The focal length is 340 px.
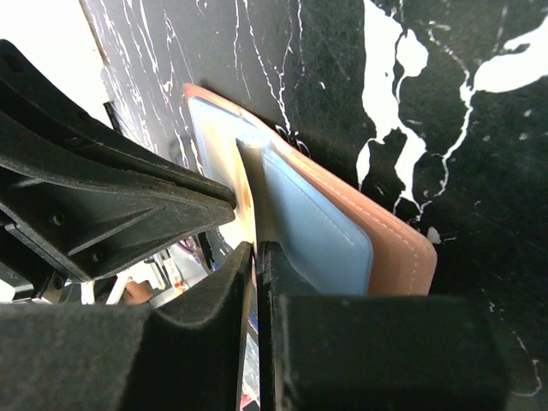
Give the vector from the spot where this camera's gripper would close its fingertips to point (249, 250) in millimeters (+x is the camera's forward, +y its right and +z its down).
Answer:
(-13, -2, 0)

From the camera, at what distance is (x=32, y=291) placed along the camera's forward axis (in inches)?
5.96

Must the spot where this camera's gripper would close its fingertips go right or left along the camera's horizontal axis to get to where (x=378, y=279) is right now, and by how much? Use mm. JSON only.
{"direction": "right", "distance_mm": 40}

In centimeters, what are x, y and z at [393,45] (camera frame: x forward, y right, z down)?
(7.1, 2.5, -3.5)

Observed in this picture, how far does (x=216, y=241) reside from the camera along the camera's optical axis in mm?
322

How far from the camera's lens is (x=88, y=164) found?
13.8cm

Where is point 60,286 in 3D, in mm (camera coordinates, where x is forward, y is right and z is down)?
(163, -104, 38)

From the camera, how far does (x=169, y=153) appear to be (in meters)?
0.320

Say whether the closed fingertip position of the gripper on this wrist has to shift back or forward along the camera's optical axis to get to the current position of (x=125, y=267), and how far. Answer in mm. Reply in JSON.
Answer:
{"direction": "forward", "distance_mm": 25}

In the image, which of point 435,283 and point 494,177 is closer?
point 494,177

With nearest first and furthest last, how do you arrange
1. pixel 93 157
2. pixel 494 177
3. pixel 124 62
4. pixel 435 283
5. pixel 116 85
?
1. pixel 494 177
2. pixel 435 283
3. pixel 93 157
4. pixel 124 62
5. pixel 116 85

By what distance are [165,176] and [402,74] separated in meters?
0.121

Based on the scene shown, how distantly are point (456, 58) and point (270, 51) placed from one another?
6.5 cm

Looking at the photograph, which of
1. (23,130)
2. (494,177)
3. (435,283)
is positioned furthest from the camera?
(23,130)

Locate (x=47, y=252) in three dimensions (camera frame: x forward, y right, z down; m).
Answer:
(0.149, -0.102, 0.019)

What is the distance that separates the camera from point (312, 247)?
0.124 m

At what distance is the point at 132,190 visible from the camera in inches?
5.67

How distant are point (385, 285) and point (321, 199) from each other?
0.033 metres

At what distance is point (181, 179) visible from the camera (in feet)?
0.538

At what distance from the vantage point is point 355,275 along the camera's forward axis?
0.346 feet

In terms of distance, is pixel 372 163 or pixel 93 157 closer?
pixel 372 163

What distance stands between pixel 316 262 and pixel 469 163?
2.67 inches

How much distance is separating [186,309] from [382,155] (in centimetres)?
6.1

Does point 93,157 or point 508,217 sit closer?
point 508,217

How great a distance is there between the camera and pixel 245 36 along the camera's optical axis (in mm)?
120

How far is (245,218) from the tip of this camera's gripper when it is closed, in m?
0.021

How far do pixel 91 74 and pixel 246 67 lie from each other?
0.538 meters
